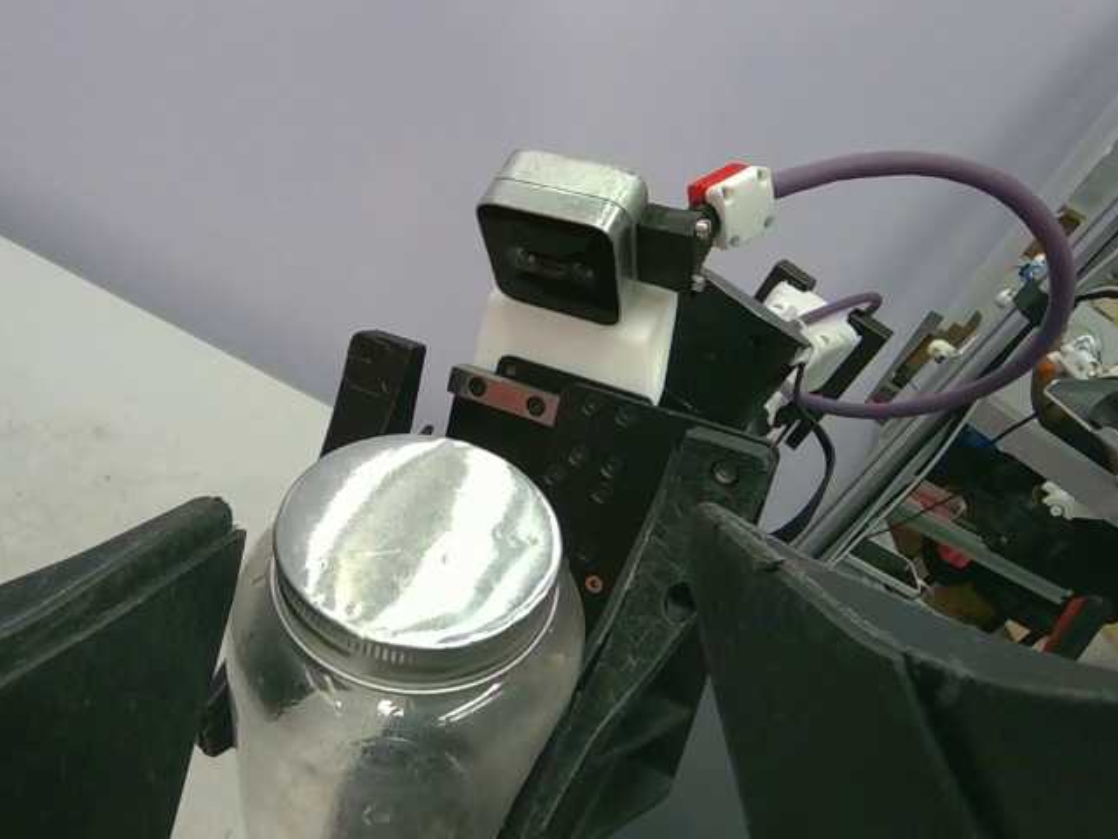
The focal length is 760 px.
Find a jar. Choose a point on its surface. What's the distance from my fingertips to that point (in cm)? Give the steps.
Where the fingertips would meet: pixel (457, 515), depth ≈ 14.9 cm
Jar: pixel (407, 621), depth ≈ 12.0 cm
Ahead = object depth - fingertip depth = 12.0 - 14.9 = -2.9 cm
Right of the fingertips ≈ -0.7 cm
Down from the fingertips ≈ 1.4 cm
Total distance = √(ahead² + right² + down²) = √((-2.9)² + (-0.7)² + 1.4²) = 3.3 cm
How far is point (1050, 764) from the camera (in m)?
0.052
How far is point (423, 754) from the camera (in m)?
0.130
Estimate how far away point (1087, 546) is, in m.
1.196
